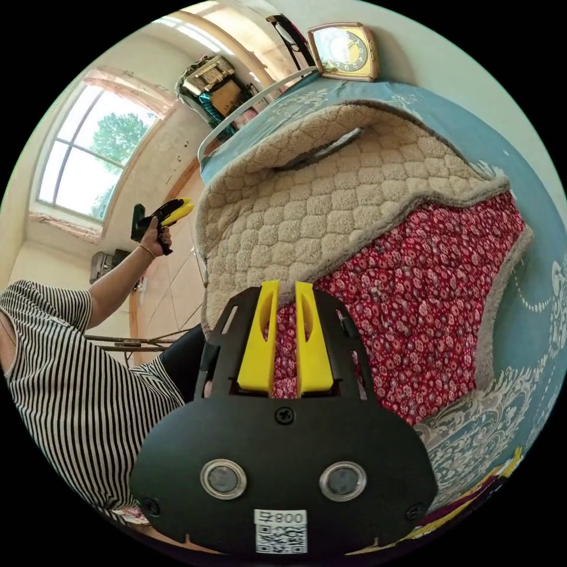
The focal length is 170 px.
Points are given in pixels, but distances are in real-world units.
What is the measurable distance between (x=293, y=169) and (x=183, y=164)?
8.686ft

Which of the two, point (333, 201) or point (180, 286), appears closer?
point (333, 201)

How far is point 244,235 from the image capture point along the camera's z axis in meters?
0.34

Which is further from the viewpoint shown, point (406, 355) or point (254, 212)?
point (254, 212)

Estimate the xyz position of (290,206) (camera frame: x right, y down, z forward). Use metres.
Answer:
(0.008, -0.163, 0.304)

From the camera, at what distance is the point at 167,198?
206.0 centimetres

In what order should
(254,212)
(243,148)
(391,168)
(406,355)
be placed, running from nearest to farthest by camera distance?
(406,355) < (391,168) < (254,212) < (243,148)

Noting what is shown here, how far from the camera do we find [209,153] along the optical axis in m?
0.56

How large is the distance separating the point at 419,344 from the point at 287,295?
0.20 metres

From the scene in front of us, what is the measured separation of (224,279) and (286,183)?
25.5 centimetres

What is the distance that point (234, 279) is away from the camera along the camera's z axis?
34.6 cm

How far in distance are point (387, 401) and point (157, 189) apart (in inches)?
127.17

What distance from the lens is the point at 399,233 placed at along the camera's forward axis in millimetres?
200

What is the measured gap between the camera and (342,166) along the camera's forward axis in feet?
0.88

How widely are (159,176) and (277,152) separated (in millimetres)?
2760

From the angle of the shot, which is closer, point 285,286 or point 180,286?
point 285,286

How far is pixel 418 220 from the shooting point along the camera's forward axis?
18.3 cm

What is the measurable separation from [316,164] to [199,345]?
477 millimetres

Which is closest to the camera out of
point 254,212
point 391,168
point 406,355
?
point 406,355

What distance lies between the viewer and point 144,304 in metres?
2.11

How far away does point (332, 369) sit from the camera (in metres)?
0.06

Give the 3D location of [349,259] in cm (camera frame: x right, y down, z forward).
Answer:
(9.1, -4.3, 22.9)

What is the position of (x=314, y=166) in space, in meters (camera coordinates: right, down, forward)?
(0.060, -0.262, 0.297)
